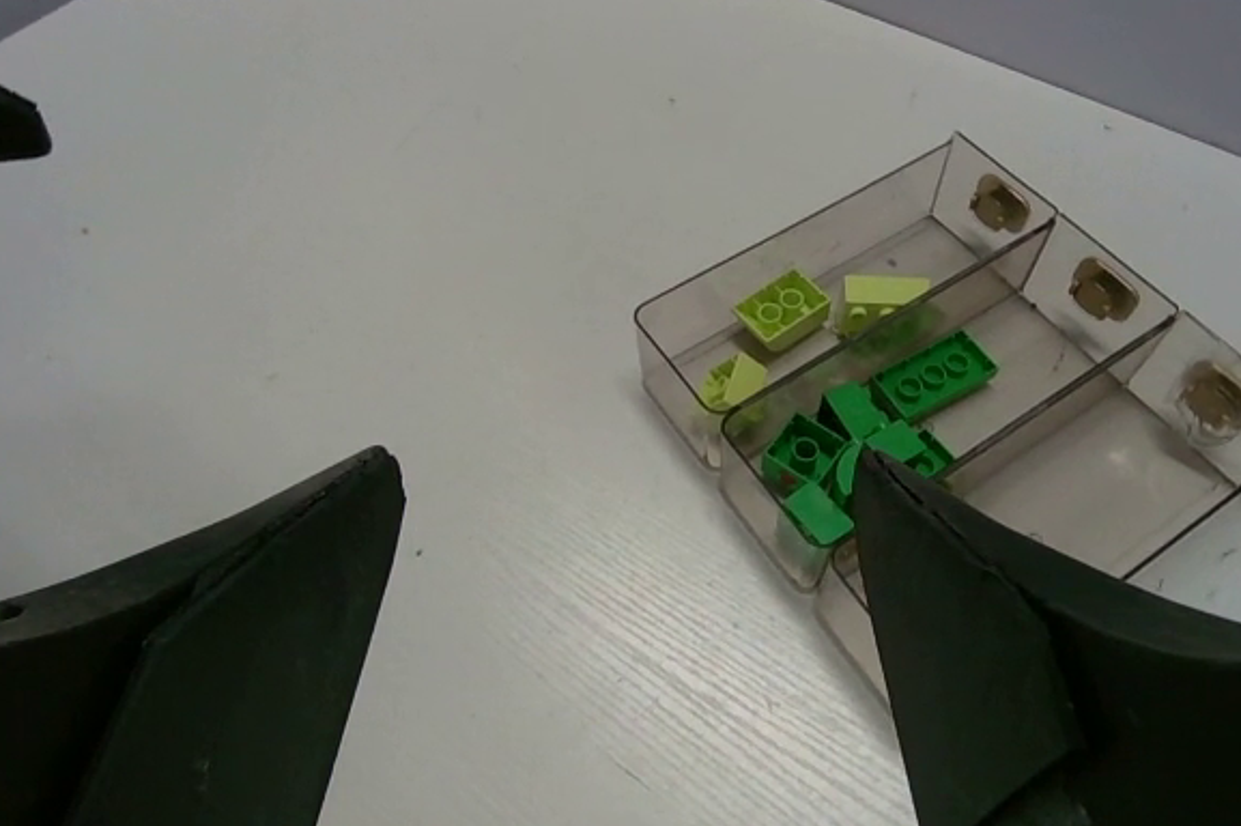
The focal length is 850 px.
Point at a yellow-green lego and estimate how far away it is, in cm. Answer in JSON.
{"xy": [792, 308], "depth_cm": 47.4}
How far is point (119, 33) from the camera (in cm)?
68.2
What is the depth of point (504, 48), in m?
0.651
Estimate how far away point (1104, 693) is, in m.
0.067
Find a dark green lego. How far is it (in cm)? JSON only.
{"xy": [945, 373], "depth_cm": 45.7}
